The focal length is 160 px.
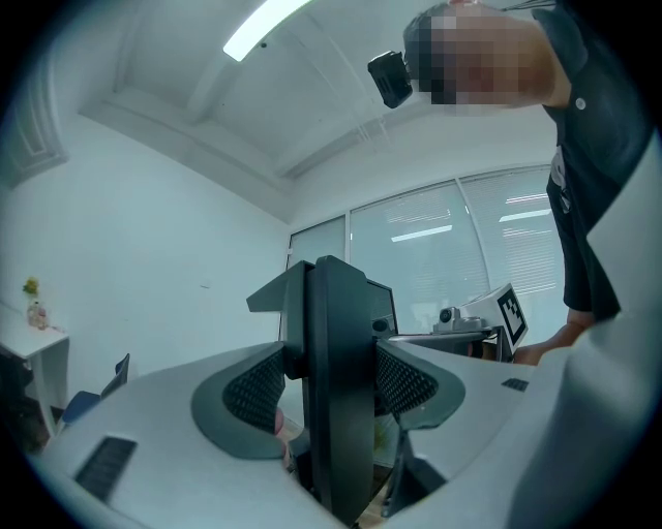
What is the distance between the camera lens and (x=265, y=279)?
181.0 cm

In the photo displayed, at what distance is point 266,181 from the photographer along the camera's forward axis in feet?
6.86

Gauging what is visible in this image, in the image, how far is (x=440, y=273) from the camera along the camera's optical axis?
1.01 metres

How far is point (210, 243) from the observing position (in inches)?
53.19

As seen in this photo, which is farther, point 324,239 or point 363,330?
point 324,239

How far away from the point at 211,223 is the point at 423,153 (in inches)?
92.38

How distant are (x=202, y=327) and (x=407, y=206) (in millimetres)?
2206

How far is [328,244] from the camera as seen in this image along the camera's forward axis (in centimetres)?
173.1

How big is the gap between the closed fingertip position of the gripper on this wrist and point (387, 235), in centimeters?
137.9

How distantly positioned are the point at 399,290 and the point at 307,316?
120.8 cm

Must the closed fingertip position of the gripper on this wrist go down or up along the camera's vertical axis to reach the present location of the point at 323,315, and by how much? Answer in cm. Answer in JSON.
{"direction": "up", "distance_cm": 2.3}

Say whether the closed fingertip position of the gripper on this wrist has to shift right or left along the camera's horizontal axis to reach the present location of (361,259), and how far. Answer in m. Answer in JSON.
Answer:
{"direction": "right", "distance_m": 0.281}

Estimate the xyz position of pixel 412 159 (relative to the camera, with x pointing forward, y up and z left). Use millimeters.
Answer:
(1359, 1138, -867)

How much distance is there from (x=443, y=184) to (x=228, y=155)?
8.241ft

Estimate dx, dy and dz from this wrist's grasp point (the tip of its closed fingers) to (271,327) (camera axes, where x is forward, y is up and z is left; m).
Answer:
(1.650, -0.684, 0.722)

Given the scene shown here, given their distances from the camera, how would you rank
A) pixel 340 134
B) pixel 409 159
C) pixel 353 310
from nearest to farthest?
pixel 353 310 → pixel 409 159 → pixel 340 134

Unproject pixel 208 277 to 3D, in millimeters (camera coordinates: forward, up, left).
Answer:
(1295, -107, 1186)

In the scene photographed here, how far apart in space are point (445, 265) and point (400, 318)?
0.52m

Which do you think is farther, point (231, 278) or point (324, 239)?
point (324, 239)

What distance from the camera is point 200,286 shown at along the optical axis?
122.0cm

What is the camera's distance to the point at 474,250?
0.89 metres

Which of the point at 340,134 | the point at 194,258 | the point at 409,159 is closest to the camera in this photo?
the point at 194,258

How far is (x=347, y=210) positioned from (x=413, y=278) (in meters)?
1.02

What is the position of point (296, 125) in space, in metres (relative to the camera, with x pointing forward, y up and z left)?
(1.677, 1.927, 0.464)

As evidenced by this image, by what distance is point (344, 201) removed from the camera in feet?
5.75

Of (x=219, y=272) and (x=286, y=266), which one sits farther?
(x=286, y=266)

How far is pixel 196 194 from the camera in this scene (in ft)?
4.11
